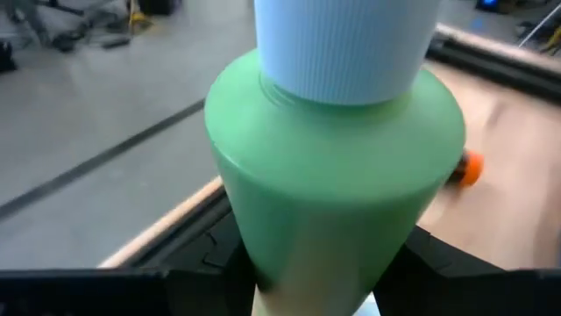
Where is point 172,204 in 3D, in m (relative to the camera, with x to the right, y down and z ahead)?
(-0.487, 0.194, 1.244)

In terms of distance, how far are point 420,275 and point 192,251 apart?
5.2cm

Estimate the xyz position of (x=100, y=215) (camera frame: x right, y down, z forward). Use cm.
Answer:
(-77.0, 23.1, 118.6)

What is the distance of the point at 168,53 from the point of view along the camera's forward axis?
2.176m

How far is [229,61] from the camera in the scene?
2149mm

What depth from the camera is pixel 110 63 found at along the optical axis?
6.636 ft

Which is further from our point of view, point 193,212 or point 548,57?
point 548,57

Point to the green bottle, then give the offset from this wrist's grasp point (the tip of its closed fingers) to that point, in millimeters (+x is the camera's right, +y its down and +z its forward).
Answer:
[337,175], offset (-2, -17, -70)

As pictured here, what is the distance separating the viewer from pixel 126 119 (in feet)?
5.326

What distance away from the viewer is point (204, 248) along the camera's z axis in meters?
0.067

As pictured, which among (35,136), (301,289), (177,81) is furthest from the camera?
(177,81)

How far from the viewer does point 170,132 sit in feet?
5.167

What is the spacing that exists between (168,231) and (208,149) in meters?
1.324

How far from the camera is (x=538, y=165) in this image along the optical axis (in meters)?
0.306

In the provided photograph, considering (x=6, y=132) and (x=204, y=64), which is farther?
(x=204, y=64)

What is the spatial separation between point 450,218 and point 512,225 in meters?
0.055

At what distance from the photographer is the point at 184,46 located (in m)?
2.257

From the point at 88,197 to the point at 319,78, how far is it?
1.496m
